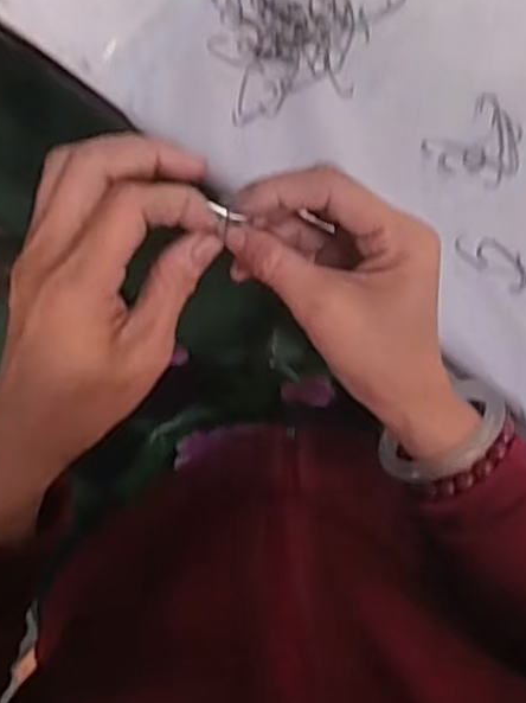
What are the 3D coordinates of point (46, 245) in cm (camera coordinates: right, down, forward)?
(-7.9, -4.0, 30.0)

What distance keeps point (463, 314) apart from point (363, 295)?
0.210 metres

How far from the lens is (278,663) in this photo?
31.6 cm

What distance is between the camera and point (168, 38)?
482 millimetres

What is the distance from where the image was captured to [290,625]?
0.323 meters

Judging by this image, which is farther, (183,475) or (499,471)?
(183,475)

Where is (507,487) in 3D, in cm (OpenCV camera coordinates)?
(11.2, 6.2, 35.5)

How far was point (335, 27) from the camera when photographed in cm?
47.9

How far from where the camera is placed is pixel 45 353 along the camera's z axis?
298 millimetres

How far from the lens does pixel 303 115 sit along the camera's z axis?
485mm

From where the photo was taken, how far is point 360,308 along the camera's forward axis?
0.313 m

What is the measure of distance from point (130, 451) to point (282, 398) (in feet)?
0.384

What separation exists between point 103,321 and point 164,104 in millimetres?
236

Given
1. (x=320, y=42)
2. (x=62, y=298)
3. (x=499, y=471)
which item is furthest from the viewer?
(x=320, y=42)

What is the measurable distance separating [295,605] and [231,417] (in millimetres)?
267

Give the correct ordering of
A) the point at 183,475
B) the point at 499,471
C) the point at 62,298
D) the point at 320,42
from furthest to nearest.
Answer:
the point at 183,475 → the point at 320,42 → the point at 499,471 → the point at 62,298

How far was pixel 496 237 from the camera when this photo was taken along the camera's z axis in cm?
49.2

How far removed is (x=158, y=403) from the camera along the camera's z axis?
24.60 inches

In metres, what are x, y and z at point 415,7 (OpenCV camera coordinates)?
(0.097, -0.220, 0.479)

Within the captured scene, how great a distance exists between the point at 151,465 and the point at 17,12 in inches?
12.10

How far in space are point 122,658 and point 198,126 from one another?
0.299 metres

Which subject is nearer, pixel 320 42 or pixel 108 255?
pixel 108 255
